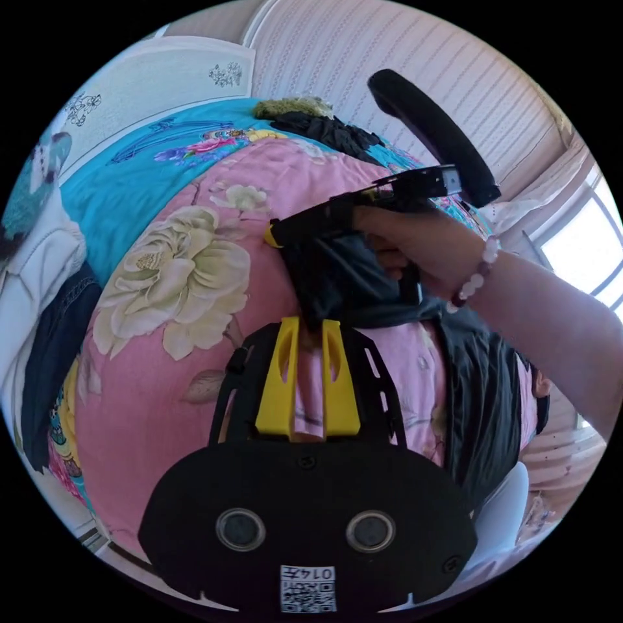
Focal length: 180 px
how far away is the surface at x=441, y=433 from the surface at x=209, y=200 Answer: around 41.8 centimetres
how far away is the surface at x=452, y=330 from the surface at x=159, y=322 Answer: around 35.6 centimetres
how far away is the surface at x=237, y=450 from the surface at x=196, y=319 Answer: around 11.6 centimetres
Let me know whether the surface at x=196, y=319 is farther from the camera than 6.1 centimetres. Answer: yes
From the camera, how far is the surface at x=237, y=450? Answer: around 4.6 centimetres
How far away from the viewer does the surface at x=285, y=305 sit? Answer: around 16.6 centimetres
